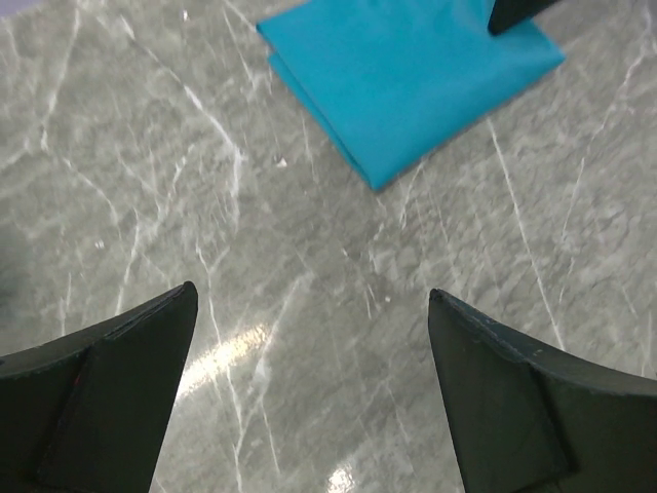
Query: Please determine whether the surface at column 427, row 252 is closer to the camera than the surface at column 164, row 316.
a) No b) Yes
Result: a
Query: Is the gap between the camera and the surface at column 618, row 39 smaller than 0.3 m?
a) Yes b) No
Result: b
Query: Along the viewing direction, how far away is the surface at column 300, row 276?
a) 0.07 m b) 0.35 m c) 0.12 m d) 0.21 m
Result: b
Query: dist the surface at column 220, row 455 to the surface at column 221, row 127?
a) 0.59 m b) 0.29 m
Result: b
